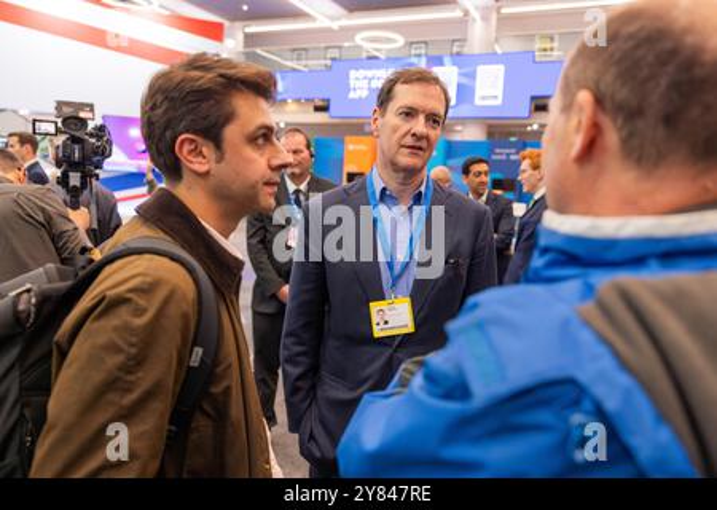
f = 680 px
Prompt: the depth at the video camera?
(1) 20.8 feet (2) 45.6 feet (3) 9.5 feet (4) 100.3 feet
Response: (3) 9.5 feet

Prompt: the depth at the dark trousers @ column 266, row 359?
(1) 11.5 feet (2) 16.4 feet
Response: (1) 11.5 feet

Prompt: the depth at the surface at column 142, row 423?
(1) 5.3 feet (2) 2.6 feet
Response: (1) 5.3 feet

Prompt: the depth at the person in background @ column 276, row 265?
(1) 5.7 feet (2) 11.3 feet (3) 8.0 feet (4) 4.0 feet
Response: (2) 11.3 feet

